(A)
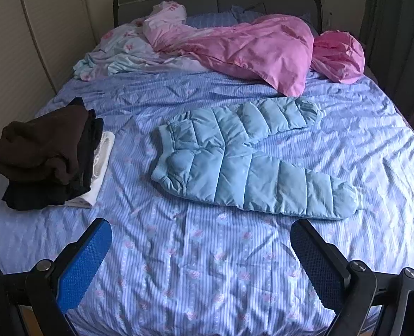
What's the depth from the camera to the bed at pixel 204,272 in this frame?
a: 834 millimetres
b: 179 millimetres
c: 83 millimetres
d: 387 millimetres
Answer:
d: 387 millimetres
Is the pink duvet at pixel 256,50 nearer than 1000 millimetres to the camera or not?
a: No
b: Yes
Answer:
b: Yes
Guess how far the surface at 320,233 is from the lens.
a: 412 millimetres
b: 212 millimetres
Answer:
a: 412 millimetres
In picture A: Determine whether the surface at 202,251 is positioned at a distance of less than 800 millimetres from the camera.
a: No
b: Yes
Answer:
b: Yes
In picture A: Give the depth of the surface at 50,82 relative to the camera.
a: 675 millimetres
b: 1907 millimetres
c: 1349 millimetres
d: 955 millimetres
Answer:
c: 1349 millimetres
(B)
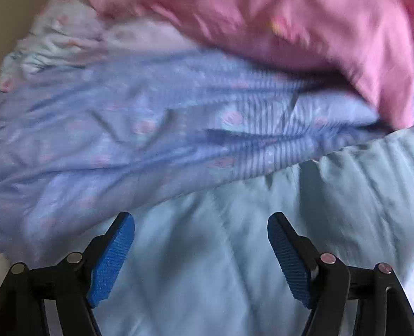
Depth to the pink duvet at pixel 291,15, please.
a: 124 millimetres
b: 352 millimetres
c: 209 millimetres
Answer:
c: 209 millimetres
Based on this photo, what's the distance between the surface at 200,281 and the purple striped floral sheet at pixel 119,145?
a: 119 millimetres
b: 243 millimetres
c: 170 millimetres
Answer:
c: 170 millimetres
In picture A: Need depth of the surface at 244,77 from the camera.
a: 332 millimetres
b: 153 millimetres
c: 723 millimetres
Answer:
c: 723 millimetres
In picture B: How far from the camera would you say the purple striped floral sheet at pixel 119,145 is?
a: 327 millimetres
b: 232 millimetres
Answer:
b: 232 millimetres
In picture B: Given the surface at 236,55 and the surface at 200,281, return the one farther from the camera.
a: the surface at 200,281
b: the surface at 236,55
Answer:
b: the surface at 236,55
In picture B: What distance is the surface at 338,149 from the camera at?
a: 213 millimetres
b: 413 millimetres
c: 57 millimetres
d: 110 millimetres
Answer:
a: 213 millimetres
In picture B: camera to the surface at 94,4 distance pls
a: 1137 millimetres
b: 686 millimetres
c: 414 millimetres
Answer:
c: 414 millimetres
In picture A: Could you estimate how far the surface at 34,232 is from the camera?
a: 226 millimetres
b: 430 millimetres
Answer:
b: 430 millimetres
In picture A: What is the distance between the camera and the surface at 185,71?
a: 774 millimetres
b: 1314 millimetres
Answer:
a: 774 millimetres
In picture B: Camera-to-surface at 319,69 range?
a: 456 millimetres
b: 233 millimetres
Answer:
b: 233 millimetres
